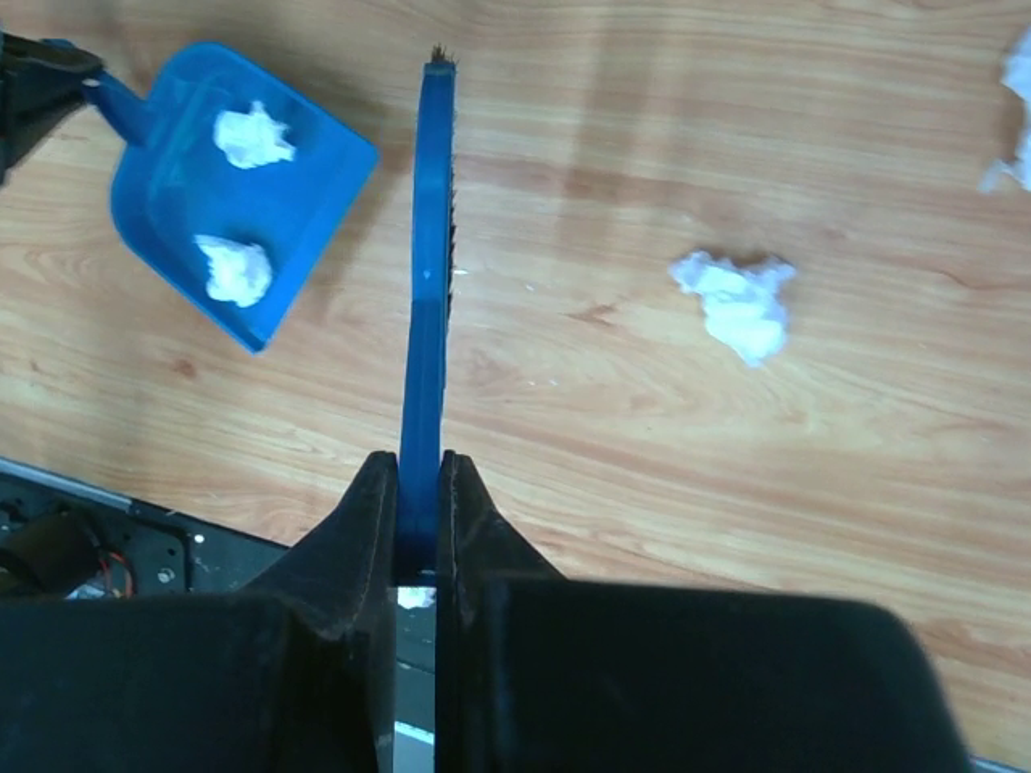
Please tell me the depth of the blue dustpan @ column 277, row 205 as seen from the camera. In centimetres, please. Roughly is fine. It's roughly 37 centimetres from the lens.
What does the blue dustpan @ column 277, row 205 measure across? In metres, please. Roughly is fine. 0.14 metres wide.
